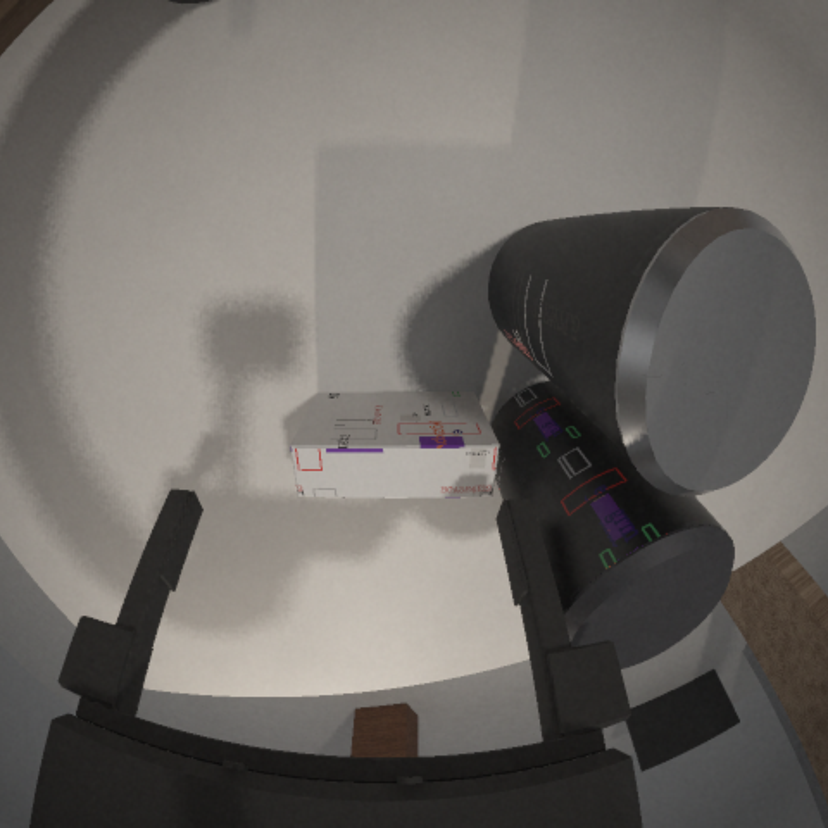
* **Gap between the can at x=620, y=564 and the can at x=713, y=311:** 1.1 cm
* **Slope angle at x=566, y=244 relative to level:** 90 deg
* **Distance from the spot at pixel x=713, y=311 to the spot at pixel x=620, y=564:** 6.3 cm
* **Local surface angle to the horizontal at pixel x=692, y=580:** 0 deg
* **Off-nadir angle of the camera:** 24 deg
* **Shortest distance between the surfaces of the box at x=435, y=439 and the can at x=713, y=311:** 3.0 cm
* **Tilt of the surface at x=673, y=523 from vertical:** 1 deg
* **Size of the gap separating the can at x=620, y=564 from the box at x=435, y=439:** 0.8 cm
